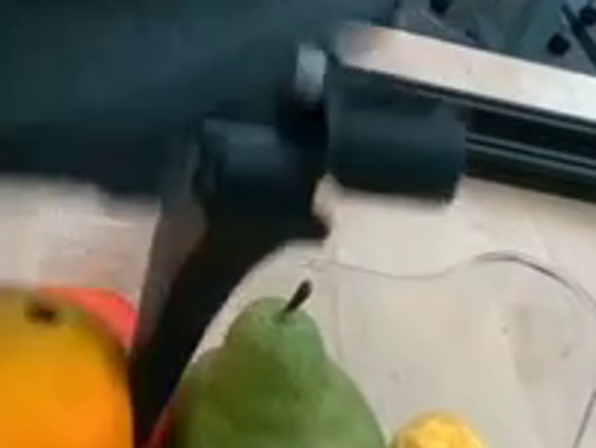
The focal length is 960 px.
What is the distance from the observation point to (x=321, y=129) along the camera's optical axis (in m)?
0.20

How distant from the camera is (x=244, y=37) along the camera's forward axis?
0.14 m

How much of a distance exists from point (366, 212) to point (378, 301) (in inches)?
2.78

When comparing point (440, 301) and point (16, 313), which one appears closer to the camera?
point (16, 313)

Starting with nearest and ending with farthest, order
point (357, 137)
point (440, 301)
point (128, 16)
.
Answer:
point (128, 16)
point (357, 137)
point (440, 301)

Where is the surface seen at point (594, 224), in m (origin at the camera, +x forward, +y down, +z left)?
(0.609, -0.001, -0.177)

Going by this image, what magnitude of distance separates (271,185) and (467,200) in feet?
1.31

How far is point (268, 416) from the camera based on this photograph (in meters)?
0.31

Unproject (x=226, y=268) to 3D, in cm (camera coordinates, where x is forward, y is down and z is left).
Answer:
(21.0, 1.0, 1.6)

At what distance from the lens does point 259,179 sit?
0.20 metres

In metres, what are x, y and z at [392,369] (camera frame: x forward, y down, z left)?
(0.453, 0.066, -0.042)

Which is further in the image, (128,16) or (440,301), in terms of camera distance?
(440,301)

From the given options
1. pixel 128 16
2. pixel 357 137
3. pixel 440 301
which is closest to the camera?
pixel 128 16

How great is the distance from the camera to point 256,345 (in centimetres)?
31.6

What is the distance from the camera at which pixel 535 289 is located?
53.8 cm

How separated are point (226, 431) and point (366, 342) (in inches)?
6.26

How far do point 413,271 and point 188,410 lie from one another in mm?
222

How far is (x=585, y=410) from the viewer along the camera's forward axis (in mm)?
474

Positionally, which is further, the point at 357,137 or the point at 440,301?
the point at 440,301

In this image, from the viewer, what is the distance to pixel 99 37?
136 mm

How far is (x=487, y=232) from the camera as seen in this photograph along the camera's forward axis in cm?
56.4

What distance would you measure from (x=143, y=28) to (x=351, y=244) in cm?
38.5

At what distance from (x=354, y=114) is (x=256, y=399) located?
0.14 m
